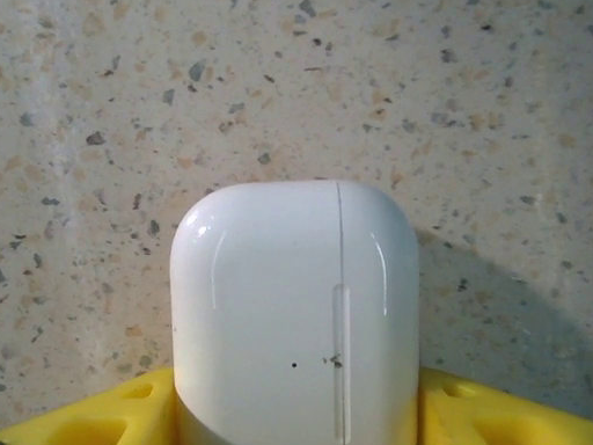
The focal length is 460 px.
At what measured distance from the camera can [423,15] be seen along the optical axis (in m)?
0.092

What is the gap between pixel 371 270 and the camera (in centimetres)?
7.6

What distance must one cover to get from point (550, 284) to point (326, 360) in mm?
54

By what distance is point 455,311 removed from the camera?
9.6 centimetres

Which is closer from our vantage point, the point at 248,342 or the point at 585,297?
the point at 248,342

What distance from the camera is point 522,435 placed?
0.071 metres

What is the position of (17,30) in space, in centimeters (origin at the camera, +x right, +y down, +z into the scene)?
(-5.6, -3.8, 8.9)

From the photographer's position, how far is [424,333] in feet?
0.314

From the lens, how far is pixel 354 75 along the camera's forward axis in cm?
9.2

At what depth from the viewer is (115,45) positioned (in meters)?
0.090

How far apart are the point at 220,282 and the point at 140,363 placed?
0.112 feet

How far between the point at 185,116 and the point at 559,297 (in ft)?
0.285

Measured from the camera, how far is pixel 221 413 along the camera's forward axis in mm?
76

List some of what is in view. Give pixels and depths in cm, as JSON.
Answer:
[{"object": "shut case", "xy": [290, 312], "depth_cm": 7.5}]

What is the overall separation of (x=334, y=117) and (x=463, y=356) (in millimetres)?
57

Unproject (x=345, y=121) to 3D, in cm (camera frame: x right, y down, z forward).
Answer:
(1.0, -2.1, 9.3)
